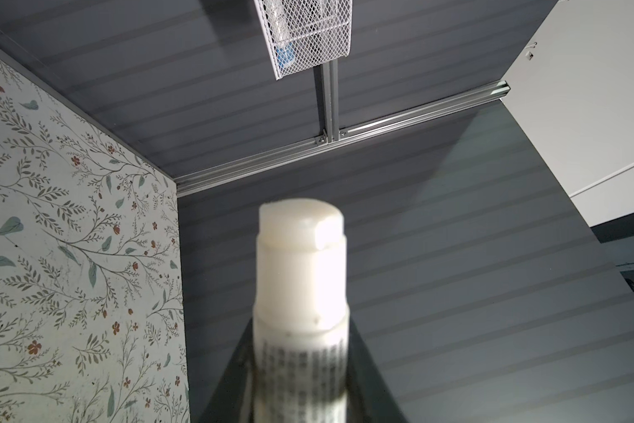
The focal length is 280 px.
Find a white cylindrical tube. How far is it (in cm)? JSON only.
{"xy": [300, 303], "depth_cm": 6.7}
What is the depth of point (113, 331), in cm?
43.7
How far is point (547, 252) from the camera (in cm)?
61.4
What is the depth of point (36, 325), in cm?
33.3
